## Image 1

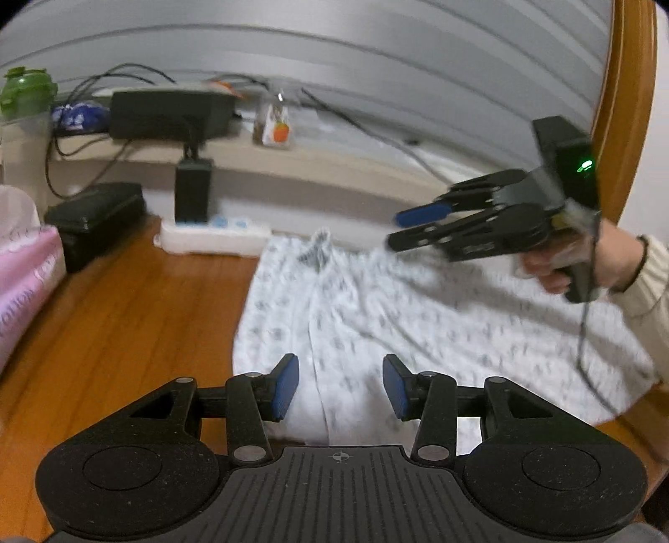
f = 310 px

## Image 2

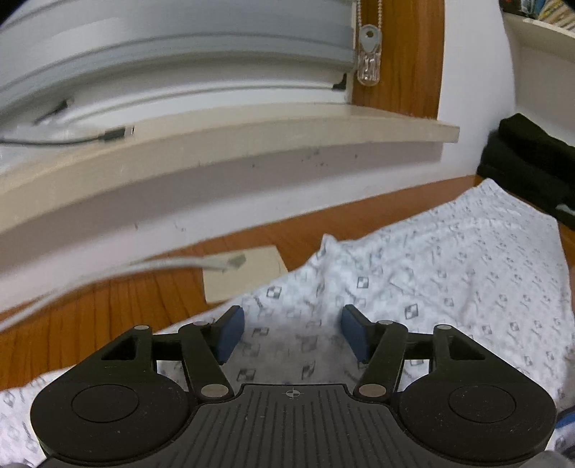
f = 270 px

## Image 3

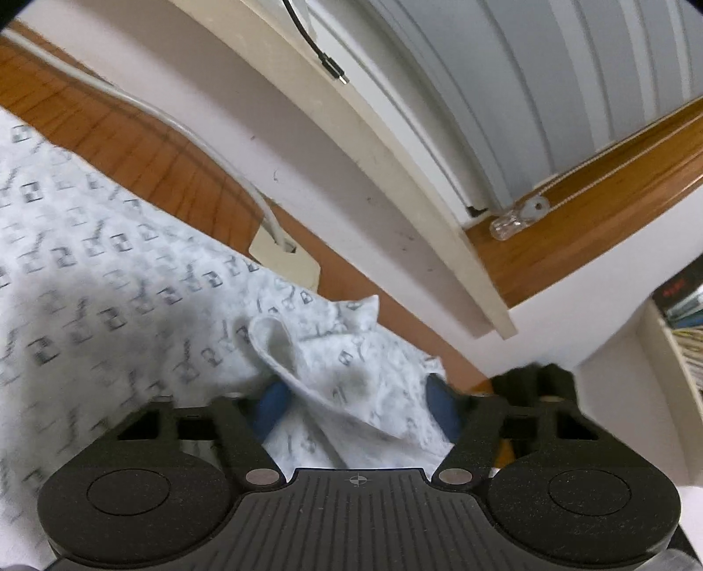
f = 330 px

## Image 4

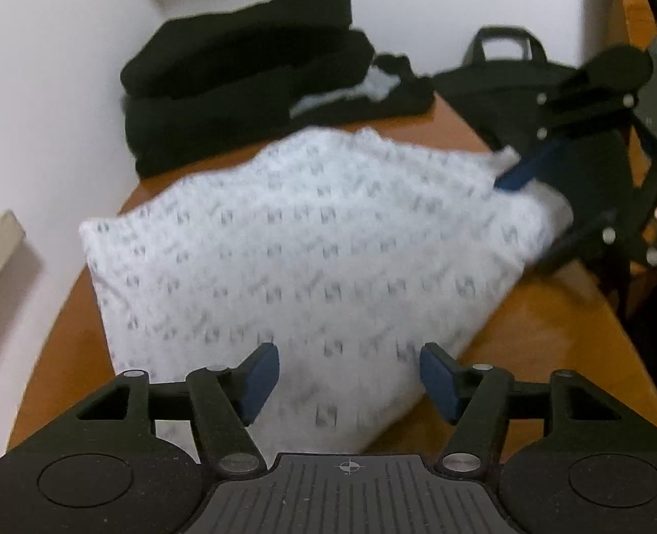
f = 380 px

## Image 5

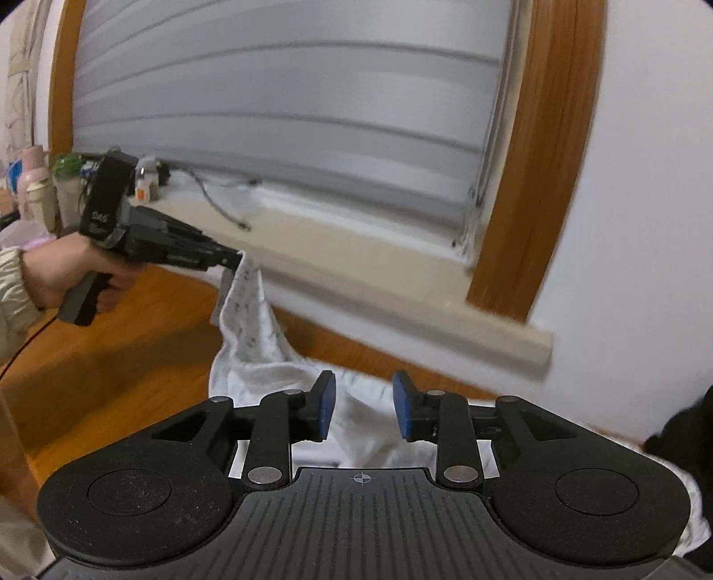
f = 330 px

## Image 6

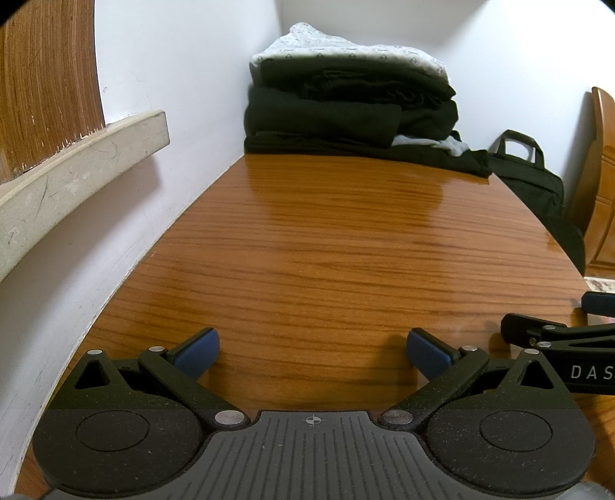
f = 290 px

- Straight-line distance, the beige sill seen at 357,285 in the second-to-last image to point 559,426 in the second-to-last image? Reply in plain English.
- 13.8 inches or so.
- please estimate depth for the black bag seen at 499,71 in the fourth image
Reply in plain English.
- Maybe 24.3 inches.
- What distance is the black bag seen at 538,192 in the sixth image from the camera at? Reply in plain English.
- Close to 23.3 inches.
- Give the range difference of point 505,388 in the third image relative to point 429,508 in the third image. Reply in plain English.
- 24.2 inches more distance.
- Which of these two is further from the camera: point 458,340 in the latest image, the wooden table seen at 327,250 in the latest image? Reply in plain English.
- The wooden table seen at 327,250 in the latest image is more distant.
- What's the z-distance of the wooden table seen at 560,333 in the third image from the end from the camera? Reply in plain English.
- 6.8 inches from the camera.
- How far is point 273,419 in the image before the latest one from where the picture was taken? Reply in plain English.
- Roughly 3.1 inches from the viewpoint.
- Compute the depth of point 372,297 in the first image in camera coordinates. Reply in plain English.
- Around 11.9 inches.
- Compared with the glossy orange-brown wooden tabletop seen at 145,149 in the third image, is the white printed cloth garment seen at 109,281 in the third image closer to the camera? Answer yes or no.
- yes
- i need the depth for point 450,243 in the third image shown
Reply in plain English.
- Close to 11.4 inches.
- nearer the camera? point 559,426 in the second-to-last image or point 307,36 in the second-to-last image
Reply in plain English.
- Pretty sure it's point 559,426 in the second-to-last image.
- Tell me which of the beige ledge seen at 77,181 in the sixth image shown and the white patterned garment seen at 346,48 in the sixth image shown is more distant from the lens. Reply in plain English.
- The white patterned garment, it's more distant.
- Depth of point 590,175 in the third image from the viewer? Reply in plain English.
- Looks like 13.7 inches.
